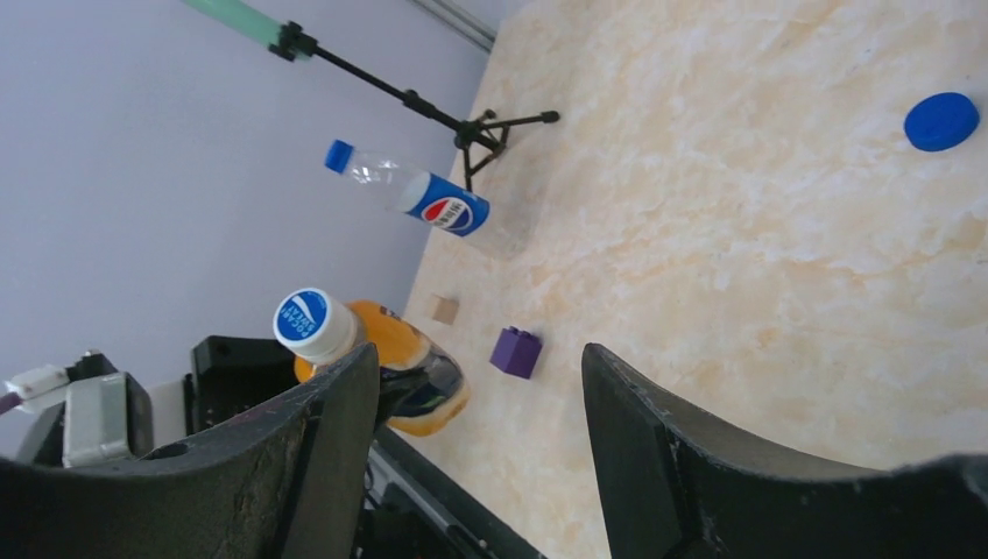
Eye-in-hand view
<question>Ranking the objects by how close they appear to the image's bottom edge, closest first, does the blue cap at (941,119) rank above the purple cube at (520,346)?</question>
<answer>No.</answer>
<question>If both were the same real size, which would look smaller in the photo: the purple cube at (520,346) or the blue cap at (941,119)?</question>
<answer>The purple cube.</answer>
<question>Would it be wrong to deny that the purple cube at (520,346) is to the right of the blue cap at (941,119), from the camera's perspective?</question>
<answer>No.</answer>
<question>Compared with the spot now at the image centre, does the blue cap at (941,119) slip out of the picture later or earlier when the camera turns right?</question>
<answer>Later.</answer>
